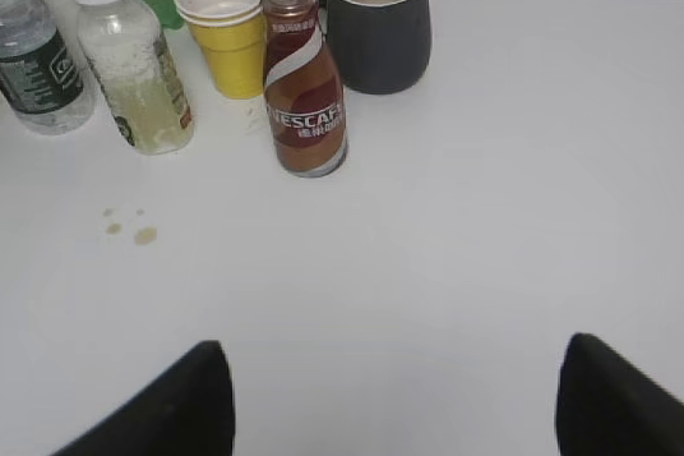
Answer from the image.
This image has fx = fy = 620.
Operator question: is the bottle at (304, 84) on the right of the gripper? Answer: no
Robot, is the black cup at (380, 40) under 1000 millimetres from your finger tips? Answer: yes
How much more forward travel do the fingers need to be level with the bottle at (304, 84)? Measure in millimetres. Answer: 325 millimetres
